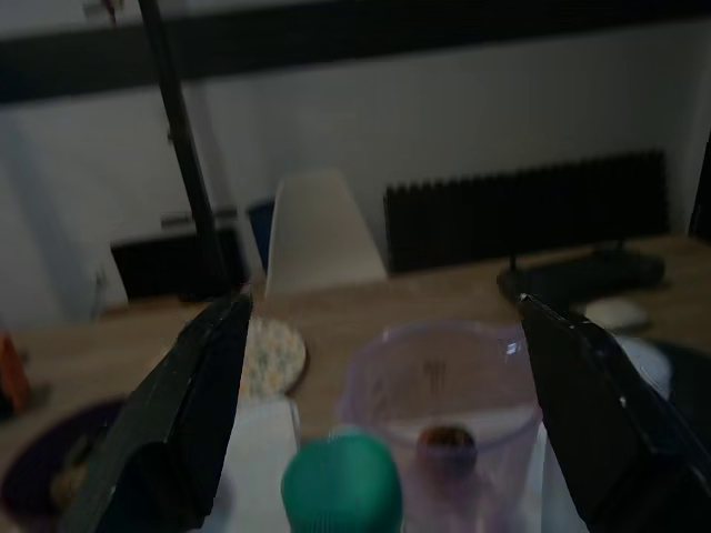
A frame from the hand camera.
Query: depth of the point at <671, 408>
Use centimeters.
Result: Roughly 6.7 cm.
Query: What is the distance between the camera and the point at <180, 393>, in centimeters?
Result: Roughly 6.7 cm.
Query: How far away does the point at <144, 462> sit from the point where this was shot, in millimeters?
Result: Roughly 62 mm.
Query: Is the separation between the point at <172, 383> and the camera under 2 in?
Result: No.
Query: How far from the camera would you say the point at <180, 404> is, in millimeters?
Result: Roughly 65 mm.
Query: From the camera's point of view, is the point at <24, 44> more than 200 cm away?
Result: No.
